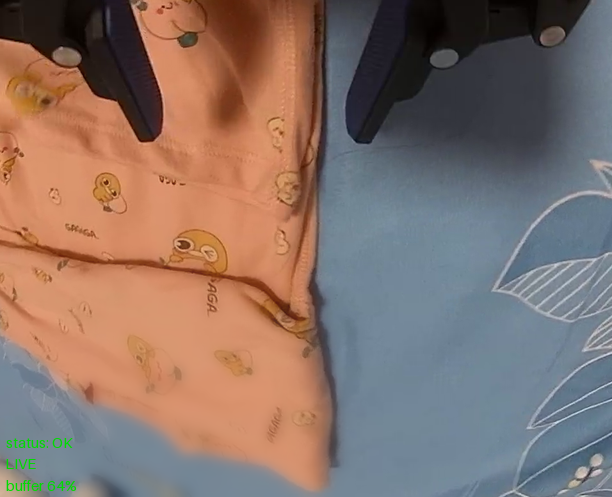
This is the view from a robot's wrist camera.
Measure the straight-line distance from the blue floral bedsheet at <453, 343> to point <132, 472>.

16.7 in.

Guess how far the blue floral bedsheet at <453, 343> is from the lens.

7.0 in.

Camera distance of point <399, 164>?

5.9 in.

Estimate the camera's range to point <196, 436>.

11.3 in.

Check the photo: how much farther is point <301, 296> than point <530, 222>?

1.6 in.

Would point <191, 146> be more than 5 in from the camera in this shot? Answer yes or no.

Yes.

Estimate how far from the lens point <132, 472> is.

15.6 in.

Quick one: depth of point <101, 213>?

8.2 in.

